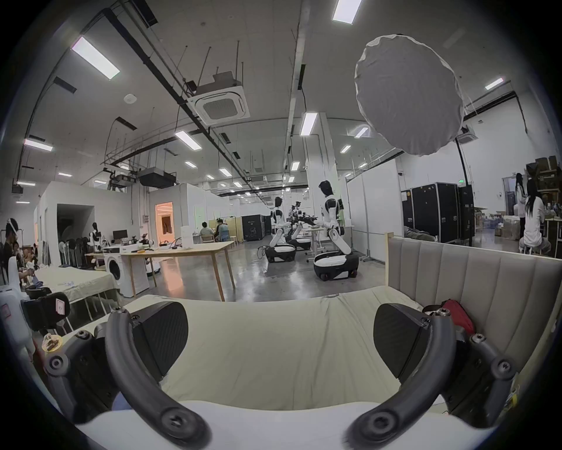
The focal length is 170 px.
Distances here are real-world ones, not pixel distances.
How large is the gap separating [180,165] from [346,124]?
891.7 centimetres

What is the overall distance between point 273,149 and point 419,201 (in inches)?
292.31

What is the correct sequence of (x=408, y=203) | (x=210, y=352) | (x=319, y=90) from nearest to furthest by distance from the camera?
(x=210, y=352) → (x=408, y=203) → (x=319, y=90)

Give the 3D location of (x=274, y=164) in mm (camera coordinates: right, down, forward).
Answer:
(-353, -3493, 9186)

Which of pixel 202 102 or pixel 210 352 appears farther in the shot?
pixel 202 102

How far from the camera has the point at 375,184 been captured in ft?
8.86

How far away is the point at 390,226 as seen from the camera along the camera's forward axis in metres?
2.41

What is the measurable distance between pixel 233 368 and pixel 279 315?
0.44 m

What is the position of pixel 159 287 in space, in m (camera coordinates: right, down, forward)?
(-2.278, 1.166, 2.414)

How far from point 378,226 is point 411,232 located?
47.54 inches

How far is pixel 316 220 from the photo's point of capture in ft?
7.68

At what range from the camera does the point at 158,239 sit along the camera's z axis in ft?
21.01

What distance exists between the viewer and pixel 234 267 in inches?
152.20

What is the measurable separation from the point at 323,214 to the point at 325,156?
410.8cm

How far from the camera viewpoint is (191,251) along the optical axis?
1.80 m

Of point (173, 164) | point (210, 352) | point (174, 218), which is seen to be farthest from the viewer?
point (173, 164)

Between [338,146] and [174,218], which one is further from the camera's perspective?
[338,146]

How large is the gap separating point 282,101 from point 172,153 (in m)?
6.26

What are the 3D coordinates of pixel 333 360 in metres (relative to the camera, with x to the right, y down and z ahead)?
(0.194, 0.501, 0.462)

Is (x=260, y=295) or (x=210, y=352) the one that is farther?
(x=260, y=295)

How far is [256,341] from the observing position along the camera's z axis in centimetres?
63.4

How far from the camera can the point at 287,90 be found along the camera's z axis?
418.1cm

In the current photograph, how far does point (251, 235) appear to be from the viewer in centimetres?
848.5
